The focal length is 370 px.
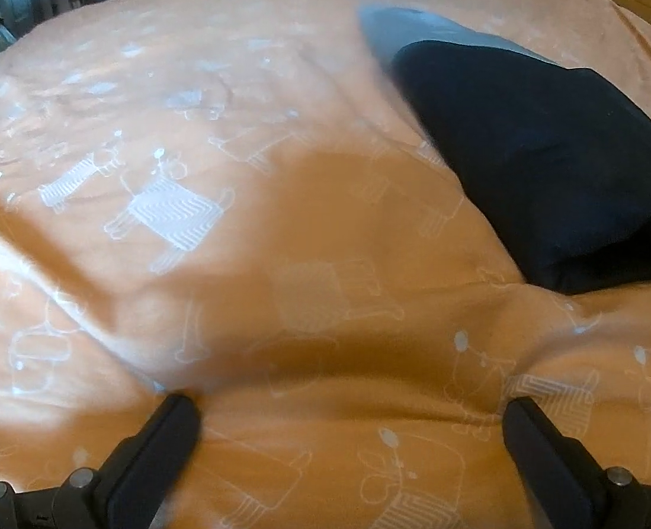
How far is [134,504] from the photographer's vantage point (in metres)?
0.06

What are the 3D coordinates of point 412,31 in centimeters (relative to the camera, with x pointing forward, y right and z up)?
(34.4, 9.2, 26.9)

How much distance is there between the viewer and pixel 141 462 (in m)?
0.07

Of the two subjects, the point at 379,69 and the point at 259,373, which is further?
the point at 379,69

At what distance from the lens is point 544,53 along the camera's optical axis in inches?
15.85

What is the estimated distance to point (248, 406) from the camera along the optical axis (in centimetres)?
9.7

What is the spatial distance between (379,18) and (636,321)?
442 mm

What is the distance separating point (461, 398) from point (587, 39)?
2.635ft

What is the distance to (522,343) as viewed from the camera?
0.10 m

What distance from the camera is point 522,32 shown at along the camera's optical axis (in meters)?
0.45

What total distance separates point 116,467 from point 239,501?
0.108 feet

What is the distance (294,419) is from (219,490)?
0.095ft

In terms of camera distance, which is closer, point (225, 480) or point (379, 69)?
point (225, 480)

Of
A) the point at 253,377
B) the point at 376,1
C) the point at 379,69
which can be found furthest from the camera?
the point at 376,1

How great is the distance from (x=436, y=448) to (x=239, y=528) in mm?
56

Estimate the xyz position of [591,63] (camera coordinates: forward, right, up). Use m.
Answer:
(0.409, 0.423, 0.347)

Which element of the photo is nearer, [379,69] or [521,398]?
[521,398]

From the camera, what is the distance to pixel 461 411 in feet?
0.31

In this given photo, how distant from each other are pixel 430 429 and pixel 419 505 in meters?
0.02

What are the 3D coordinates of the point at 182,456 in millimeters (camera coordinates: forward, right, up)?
(80, -38, -49)

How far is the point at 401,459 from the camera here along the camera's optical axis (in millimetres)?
83

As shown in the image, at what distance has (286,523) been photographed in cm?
7.2

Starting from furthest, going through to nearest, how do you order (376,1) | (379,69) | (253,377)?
(376,1)
(379,69)
(253,377)
